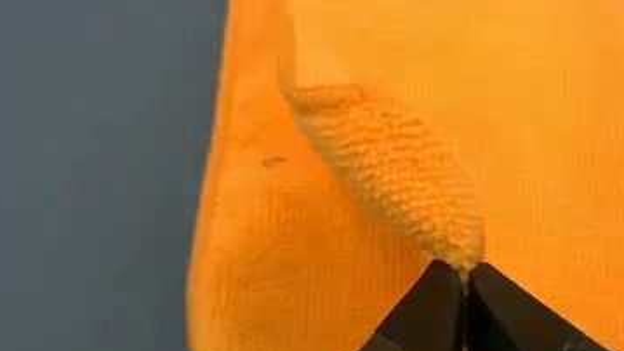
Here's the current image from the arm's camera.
Operator: Is the blue mat at column 23, row 136 located more distant from the camera compared to the towel at column 546, row 82? (yes/no)
Robot: yes
Operator: Is point column 14, row 56 located more distant from the camera compared to point column 576, row 242? (yes/no)
Robot: yes
Operator: Does point column 485, row 16 fall at a range of less than 40 centimeters from the camera? (yes/no)
Robot: yes
Operator: i need the depth for point column 2, row 33
I need it in centimeters. Number only.
Robot: 19.3
Operator: hey which is further back, point column 557, row 320 or point column 40, row 91
Robot: point column 40, row 91
Operator: Estimate the camera's range to point column 489, row 331. I need it in centimeters. Number only.
Robot: 7.8
Operator: The towel at column 546, row 82 from the blue mat at column 23, row 136, distance (centimeters)? Number only.
Robot: 14.9
